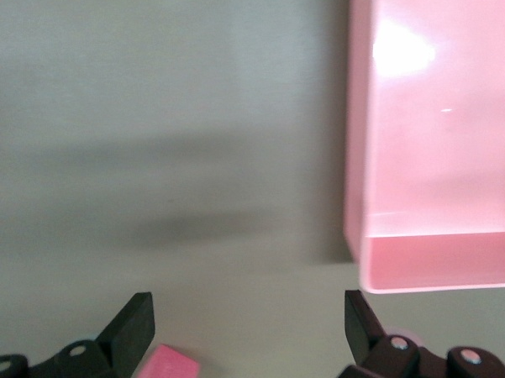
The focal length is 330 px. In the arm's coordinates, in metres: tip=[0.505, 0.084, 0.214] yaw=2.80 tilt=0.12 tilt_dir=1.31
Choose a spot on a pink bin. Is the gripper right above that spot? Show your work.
Pink bin: pixel (441, 195)
Spot straight below the gripper: (257, 185)
Offset right in the picture ≈ 0.219 m
Offset up in the picture ≈ -0.017 m
Picture right, in the arm's axes = (cos(yaw), sin(yaw)) = (cos(2.80), sin(2.80)) = (-0.942, 0.335)
Picture up, in the arm's axes = (-sin(yaw), cos(yaw)) = (-0.335, -0.942)
Move = offset right · picture right + offset up · picture up = 0.219 · (-0.942, 0.335) + (-0.017) · (-0.335, -0.942) = (-0.201, 0.089) m
Target = tip + move = (0.505, 0.084) + (-0.201, 0.089) = (0.304, 0.173) m
Length of the move = √((-0.201)² + 0.089²) = 0.220 m
Lined up (within 0.02 m)? 0.220 ≥ 0.02, so no
